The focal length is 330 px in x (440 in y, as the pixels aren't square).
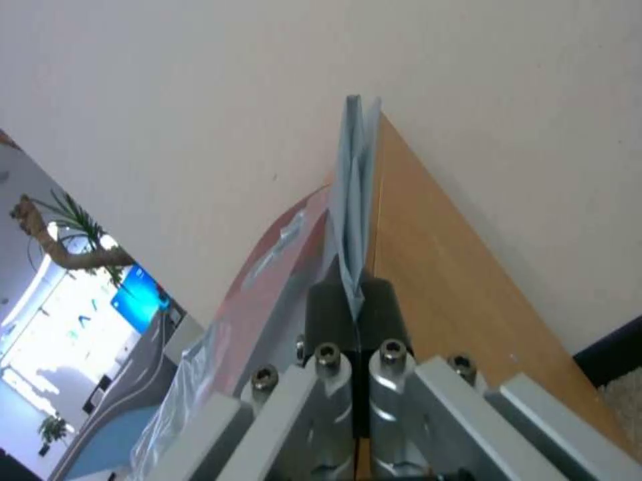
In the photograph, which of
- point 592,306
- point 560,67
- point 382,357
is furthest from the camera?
point 592,306

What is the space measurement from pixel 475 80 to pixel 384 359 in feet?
1.14

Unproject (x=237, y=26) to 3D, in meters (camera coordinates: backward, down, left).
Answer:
(-0.379, -0.191, 0.098)

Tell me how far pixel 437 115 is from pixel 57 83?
0.51 meters

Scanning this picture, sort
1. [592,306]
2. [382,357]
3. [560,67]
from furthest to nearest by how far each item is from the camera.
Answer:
[592,306] → [560,67] → [382,357]

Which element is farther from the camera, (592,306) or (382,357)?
(592,306)

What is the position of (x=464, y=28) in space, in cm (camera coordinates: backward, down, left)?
(-34.2, -17.1, -15.2)

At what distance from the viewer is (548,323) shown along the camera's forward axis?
45.4cm

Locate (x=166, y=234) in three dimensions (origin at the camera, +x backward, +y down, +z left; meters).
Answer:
(-0.509, -0.011, 0.243)

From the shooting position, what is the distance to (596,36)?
12.84 inches

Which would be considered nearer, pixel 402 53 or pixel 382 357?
pixel 382 357

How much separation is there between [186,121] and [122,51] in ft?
0.33

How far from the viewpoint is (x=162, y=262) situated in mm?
531

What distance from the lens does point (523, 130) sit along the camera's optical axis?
1.213 ft

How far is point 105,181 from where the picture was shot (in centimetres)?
49.4

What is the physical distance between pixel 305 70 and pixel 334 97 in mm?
42

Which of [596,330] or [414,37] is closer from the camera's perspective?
[414,37]

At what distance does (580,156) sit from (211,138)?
0.45 m

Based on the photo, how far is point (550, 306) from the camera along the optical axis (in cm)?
44.5

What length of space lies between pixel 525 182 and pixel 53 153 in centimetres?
66.5

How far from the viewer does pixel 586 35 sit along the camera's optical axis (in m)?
0.33

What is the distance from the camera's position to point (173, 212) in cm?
49.3

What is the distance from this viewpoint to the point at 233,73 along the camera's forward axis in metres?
0.40
